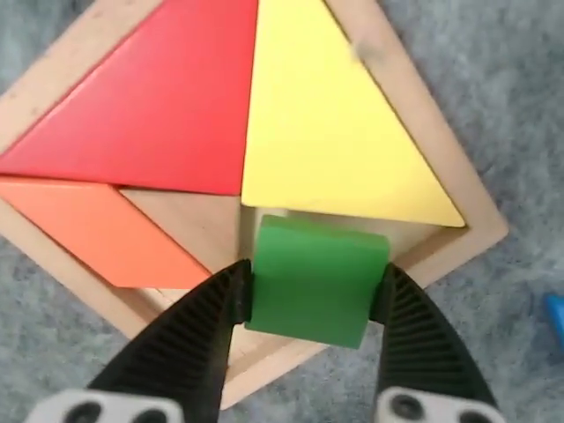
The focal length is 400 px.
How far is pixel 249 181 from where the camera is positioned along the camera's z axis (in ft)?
0.382

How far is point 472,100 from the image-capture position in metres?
0.119

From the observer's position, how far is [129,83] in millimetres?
106

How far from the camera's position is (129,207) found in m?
0.120

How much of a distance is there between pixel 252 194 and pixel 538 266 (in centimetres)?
10.6

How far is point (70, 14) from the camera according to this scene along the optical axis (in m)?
0.107

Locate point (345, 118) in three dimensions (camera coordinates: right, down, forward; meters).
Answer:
(0.019, -0.024, 0.110)

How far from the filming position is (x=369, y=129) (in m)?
0.112

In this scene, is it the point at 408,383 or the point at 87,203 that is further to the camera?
the point at 87,203

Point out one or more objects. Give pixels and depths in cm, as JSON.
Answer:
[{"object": "orange parallelogram", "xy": [96, 229], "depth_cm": 12.2}, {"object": "yellow triangle", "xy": [327, 124], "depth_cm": 11.1}, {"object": "square wooden tray", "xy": [484, 234], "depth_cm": 12.8}]

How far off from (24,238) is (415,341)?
0.114 metres

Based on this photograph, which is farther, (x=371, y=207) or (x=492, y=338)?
(x=492, y=338)

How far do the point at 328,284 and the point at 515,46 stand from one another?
0.086 meters

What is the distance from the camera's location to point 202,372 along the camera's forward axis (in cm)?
8.6

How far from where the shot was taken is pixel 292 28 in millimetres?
101

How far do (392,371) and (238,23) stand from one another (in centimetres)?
8.9

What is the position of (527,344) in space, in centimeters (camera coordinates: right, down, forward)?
(9.8, 5.4, 15.8)

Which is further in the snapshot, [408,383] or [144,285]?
[144,285]
